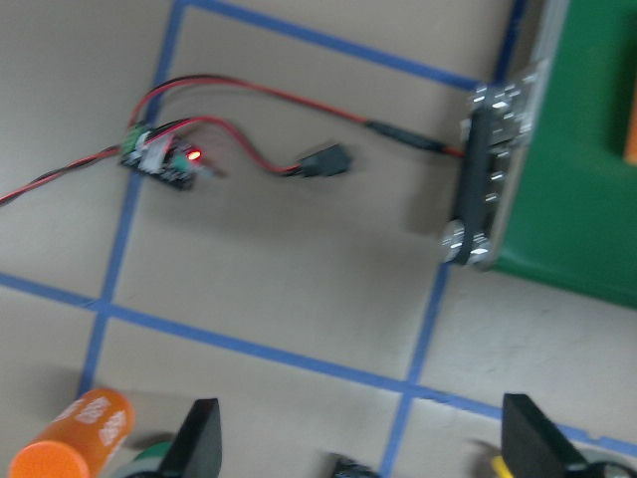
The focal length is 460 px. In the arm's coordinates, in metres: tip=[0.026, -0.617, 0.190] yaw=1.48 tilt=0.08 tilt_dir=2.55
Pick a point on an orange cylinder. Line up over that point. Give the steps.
Orange cylinder: pixel (81, 440)
Going straight down, the gripper lands at: (329, 306)
Gap right in the picture ≈ -0.158 m
Gap up in the picture ≈ -0.068 m
Picture right, in the arm's axes = (cos(yaw), sin(yaw)) = (cos(1.48), sin(1.48)) = (0.091, 0.996)
Picture up, in the arm's axes = (-sin(yaw), cos(yaw)) = (-0.996, 0.091)
Move = gap right × picture right + gap up × picture up = -0.158 × (0.091, 0.996) + (-0.068) × (-0.996, 0.091) = (0.053, -0.164) m
Target = tip + move = (0.026, -0.617) + (0.053, -0.164) = (0.079, -0.781) m
Length of the move = √(0.053² + (-0.164)²) = 0.172 m
Lined up to begin with (within 0.02 m)? 0.172 ≥ 0.02, so no
